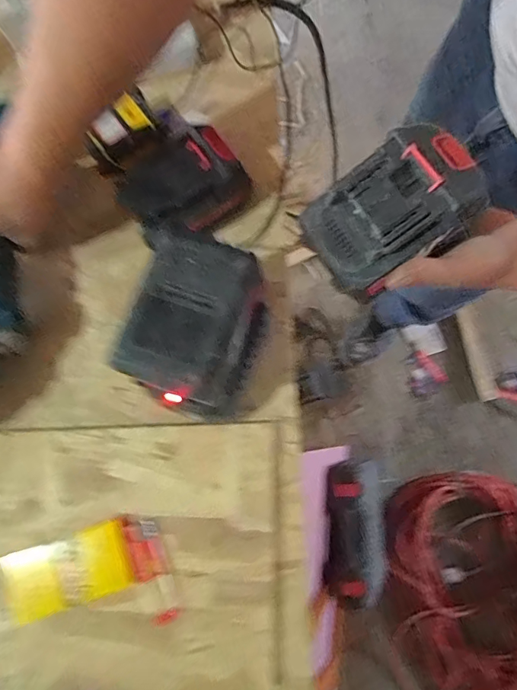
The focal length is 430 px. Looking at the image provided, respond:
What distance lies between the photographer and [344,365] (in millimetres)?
1192

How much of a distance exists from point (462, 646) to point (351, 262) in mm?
1232

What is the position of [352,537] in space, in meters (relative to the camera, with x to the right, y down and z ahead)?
(0.211, 0.431, 0.970)

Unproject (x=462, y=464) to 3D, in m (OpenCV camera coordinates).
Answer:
(0.556, 0.323, 1.165)

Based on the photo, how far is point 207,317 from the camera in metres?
0.285

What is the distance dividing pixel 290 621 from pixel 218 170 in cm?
40.3

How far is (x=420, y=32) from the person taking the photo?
4.736ft

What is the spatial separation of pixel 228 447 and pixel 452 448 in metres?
0.982

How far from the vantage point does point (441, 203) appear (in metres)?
0.260

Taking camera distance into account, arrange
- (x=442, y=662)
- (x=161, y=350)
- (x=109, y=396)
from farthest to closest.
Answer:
(x=442, y=662)
(x=109, y=396)
(x=161, y=350)

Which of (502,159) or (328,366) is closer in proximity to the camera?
(502,159)

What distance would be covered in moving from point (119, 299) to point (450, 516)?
3.449 ft

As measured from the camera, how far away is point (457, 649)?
109.7 cm

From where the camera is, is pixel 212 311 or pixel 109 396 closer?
pixel 212 311

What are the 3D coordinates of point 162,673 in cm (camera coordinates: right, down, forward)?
(-8.0, 27.5, 36.9)

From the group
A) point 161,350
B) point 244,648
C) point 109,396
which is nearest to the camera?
point 161,350

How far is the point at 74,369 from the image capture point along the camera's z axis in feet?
1.405

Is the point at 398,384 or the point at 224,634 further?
the point at 398,384

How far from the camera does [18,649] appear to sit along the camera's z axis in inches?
14.91

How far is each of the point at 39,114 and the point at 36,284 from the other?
0.190 meters

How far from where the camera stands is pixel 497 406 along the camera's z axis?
47.43 inches

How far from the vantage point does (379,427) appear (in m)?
1.178

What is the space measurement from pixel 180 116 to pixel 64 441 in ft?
1.189
